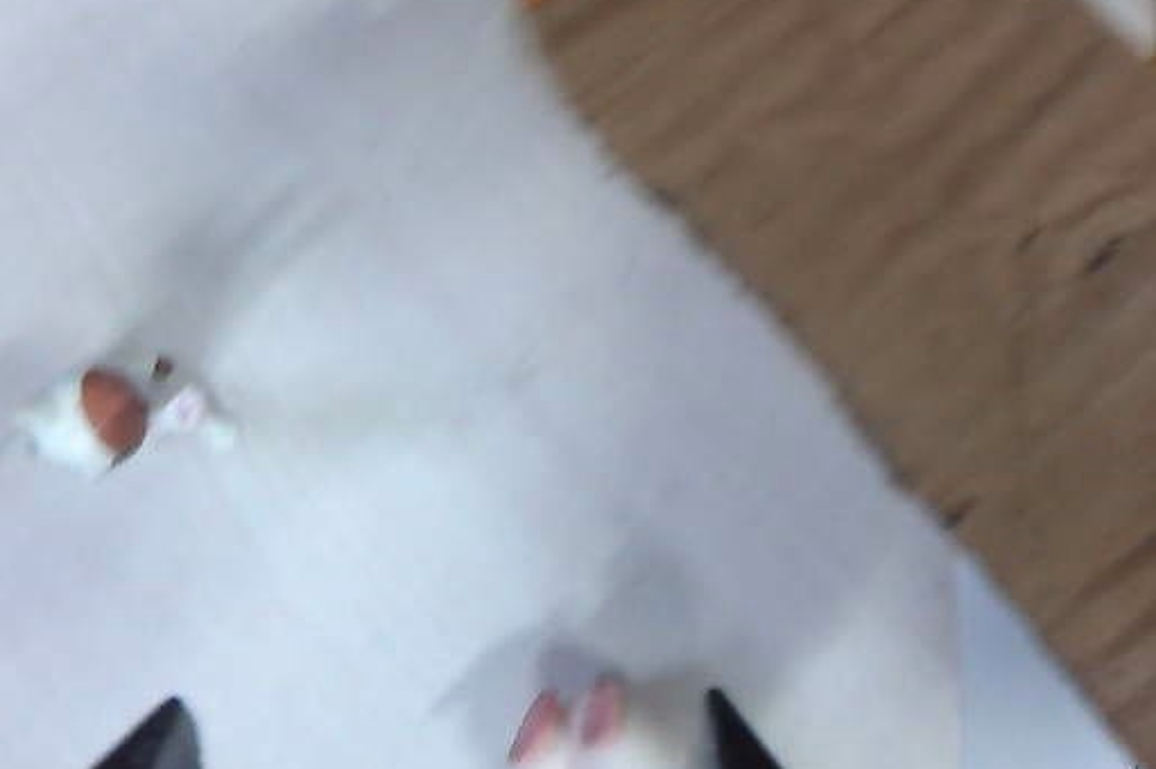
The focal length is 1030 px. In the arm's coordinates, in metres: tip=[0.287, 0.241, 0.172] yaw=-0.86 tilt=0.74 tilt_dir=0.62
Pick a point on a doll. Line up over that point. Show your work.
Doll: at (609, 767)
Where the gripper would land: (464, 583)
Offset right in the picture ≈ 0.031 m
Offset up in the picture ≈ -0.035 m
Picture right, in the arm's axes = (cos(yaw), sin(yaw)) = (cos(-0.86), sin(-0.86)) = (0.652, -0.758)
Picture up, in the arm's axes = (-sin(yaw), cos(yaw)) = (0.758, 0.652)
Move = offset right × picture right + offset up × picture up = 0.031 × (0.652, -0.758) + (-0.035) × (0.758, 0.652) = (-0.006, -0.046) m
Target = tip + move = (0.287, 0.241) + (-0.006, -0.046) = (0.281, 0.195) m
Distance to move = √((-0.006)² + (-0.046)²) = 0.046 m
Lined up to begin with (within 0.02 m)? 0.046 ≥ 0.02, so no
